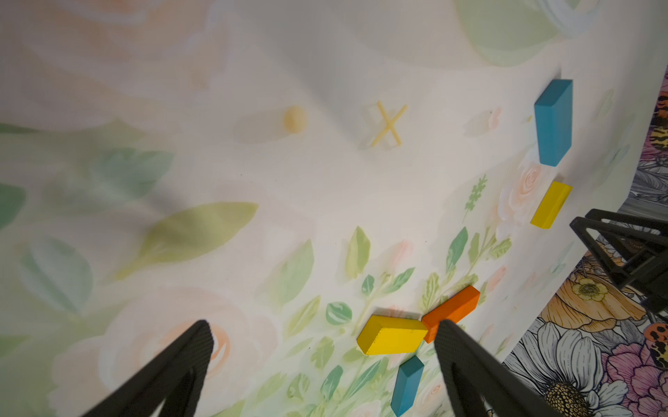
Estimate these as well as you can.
[INFO] tool-frame up/down offset to the yellow block at 390,335: down 115 mm
[INFO] end effector aim correction toward the blue block at 553,107: right 203 mm, up 64 mm
[INFO] fingertips to the orange block at 455,309 along approach axis: 129 mm
[INFO] the yellow block at 390,335 forward separation from the gripper tips along the gripper's axis: 80 mm
[INFO] the orange block at 455,309 horizontal offset from tool tip: right 151 mm
[INFO] the yellow block at 390,335 side relative to gripper (left/right): right
